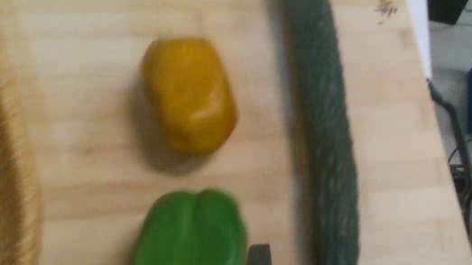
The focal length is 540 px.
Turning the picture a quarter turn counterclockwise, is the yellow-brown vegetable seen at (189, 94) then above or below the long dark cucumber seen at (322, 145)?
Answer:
below
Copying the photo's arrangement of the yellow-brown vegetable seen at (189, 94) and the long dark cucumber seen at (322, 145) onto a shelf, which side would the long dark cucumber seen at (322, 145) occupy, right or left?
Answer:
right
